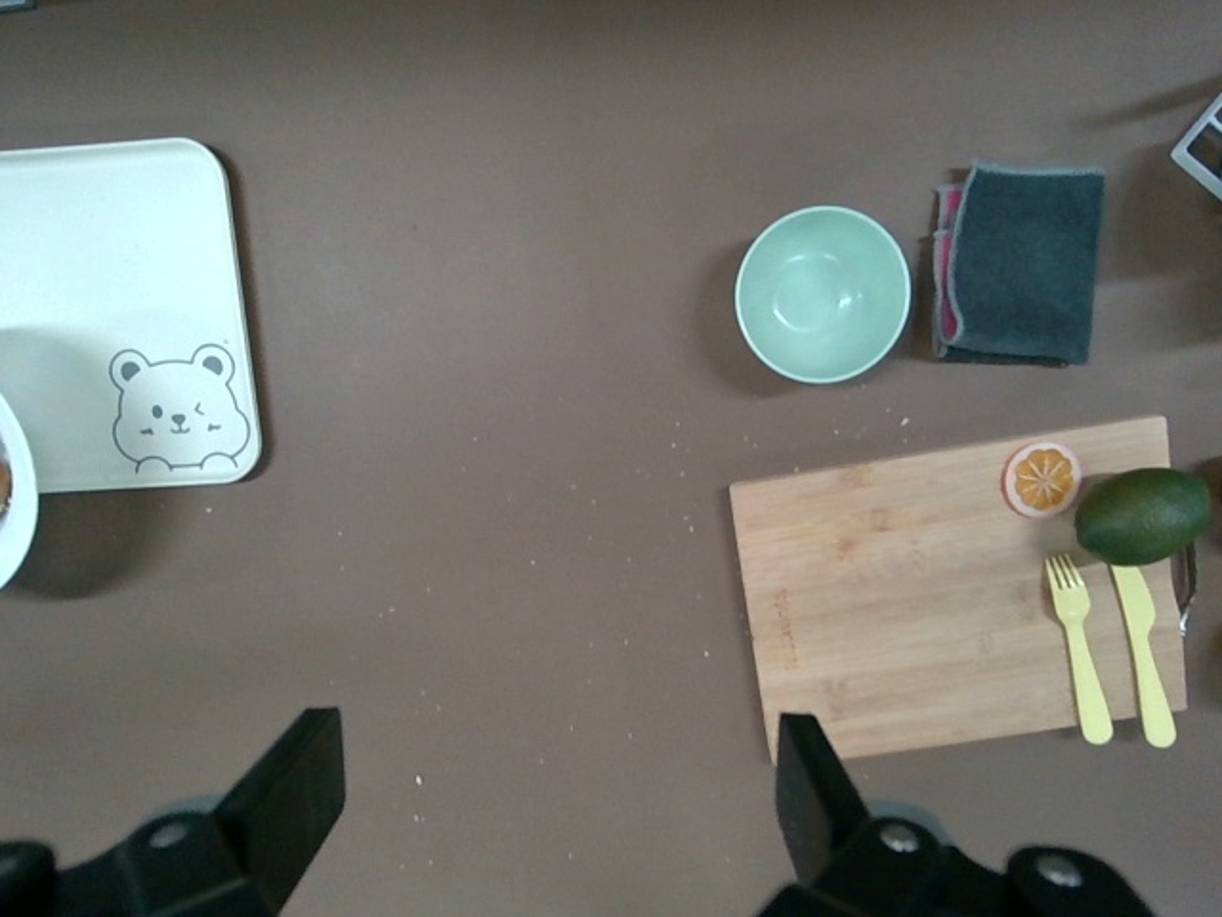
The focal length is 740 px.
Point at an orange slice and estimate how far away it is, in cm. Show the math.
Location: (1041, 478)
Edges: (1003, 479), (1081, 479)
Span in pixels = 1081 - 1003 = 78 px
Actual span ≈ 5.8 cm
Depth = focal length × actual span / span in pixels = 740 × 5.8 / 78 = 55.0 cm
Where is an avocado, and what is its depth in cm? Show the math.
Location: (1142, 514)
Edges: (1142, 469), (1142, 564)
Span in pixels = 564 - 469 = 95 px
Actual span ≈ 6.7 cm
Depth = focal length × actual span / span in pixels = 740 × 6.7 / 95 = 52.2 cm
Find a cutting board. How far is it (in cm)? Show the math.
Location: (905, 629)
Edges: (946, 451), (987, 737)
Span in pixels = √((987 - 946)² + (737 - 451)²) = 289 px
Actual span ≈ 23.5 cm
Depth = focal length × actual span / span in pixels = 740 × 23.5 / 289 = 60.2 cm
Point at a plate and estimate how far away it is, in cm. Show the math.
Location: (125, 348)
Edges: (108, 143), (136, 486)
Span in pixels = √((136 - 108)² + (486 - 143)²) = 344 px
Actual span ≈ 27.1 cm
Depth = focal length × actual span / span in pixels = 740 × 27.1 / 344 = 58.3 cm
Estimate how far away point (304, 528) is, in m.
0.610
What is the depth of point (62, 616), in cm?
63.0
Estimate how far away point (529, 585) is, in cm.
60.6
